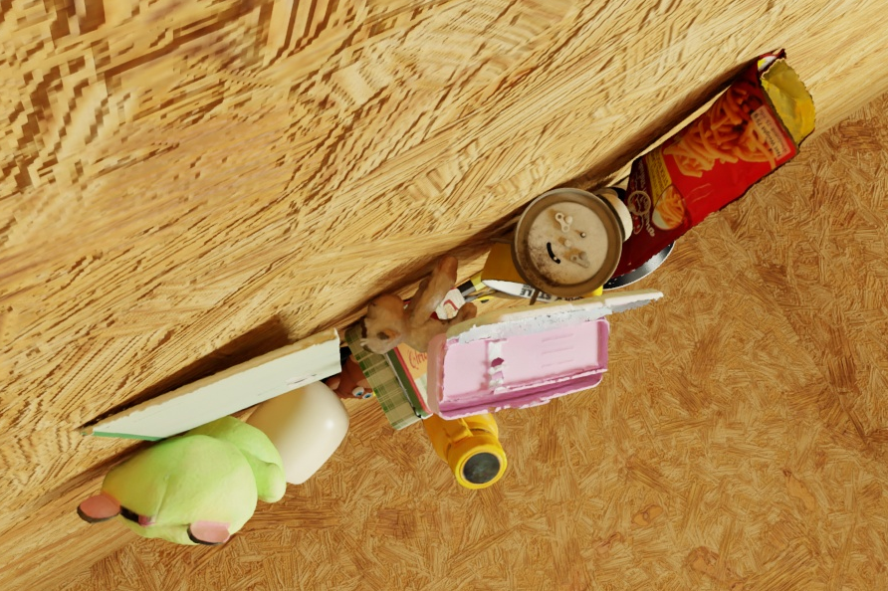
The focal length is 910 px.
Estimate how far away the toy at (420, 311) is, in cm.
81.0
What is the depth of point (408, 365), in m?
0.929
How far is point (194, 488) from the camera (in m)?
0.815
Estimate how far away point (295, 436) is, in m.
0.991
